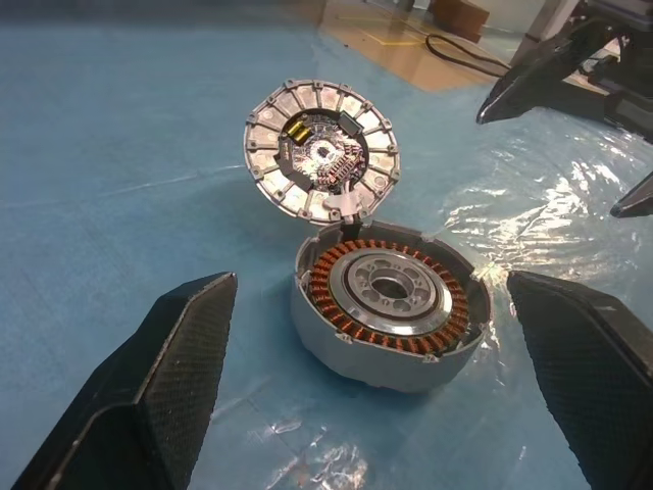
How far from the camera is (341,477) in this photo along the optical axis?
15.9 centimetres

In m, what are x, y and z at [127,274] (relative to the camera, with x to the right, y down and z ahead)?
(-0.102, 0.013, 0.203)

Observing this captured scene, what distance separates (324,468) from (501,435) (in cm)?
9.3

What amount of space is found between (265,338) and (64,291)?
97 millimetres

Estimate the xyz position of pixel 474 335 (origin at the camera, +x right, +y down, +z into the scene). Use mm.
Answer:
(66, 40, 181)

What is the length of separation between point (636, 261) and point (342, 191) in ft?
1.00

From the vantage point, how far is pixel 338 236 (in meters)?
0.22

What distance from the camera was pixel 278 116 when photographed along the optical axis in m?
0.23

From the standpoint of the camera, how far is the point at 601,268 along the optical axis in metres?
0.34

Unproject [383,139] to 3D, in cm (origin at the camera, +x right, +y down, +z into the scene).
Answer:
(3.4, -6.7, 24.6)

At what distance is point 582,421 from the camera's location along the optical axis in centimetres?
7.4

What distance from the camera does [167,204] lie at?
0.25 metres

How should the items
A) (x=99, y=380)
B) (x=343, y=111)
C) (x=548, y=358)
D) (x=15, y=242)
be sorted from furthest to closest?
(x=343, y=111) → (x=15, y=242) → (x=548, y=358) → (x=99, y=380)

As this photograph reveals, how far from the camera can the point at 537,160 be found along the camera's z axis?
0.47 metres

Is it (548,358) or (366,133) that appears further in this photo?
(366,133)

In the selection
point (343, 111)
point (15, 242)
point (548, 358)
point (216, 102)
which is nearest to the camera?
point (548, 358)

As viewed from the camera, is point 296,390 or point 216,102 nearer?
point 296,390

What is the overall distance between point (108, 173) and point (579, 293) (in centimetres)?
26.6

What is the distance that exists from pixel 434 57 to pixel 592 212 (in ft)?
1.46

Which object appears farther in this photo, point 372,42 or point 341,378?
point 372,42

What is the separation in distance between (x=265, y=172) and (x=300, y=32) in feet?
1.57

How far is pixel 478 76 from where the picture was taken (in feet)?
2.32

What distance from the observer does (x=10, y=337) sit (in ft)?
0.54
